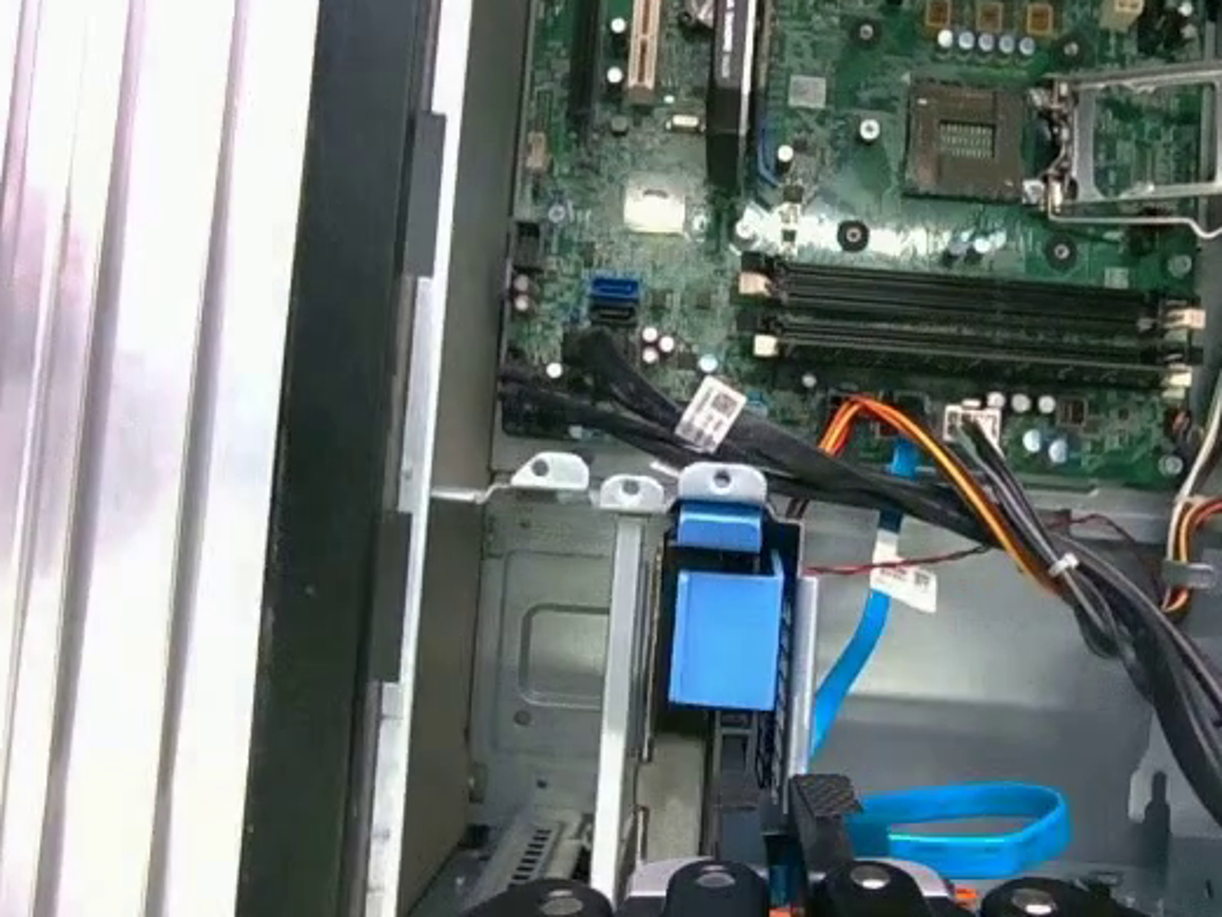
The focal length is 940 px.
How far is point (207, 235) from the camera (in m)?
0.346
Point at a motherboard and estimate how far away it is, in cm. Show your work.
Position in the image: (829, 113)
Opposite edges: (522, 150), (1220, 190)
Size in pixels = sqrt((1220 - 522)^2 + (190 - 150)^2) = 699 px
Physical size: about 23.9 cm
Depth = focal length * physical size / size in pixels = 940 * 23.9 / 699 = 32.1 cm
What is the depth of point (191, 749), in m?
0.337
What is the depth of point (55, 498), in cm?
34.0
